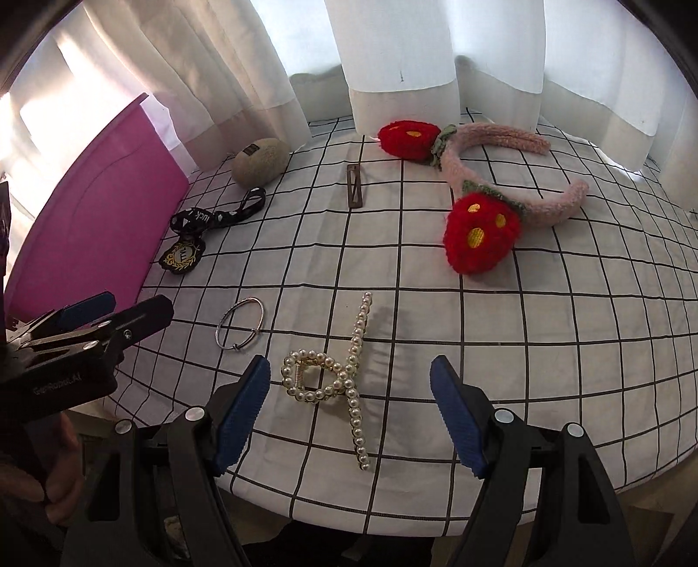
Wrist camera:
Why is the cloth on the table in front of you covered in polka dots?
It isn't; it has a grid pattern.
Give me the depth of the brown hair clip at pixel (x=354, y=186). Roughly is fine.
25 centimetres
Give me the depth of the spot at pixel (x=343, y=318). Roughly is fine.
20 centimetres
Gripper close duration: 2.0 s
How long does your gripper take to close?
Your gripper takes 2.0 seconds to close.
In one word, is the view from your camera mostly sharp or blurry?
Sharp
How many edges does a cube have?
Twelve edges.
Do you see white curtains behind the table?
Yes, white curtains.
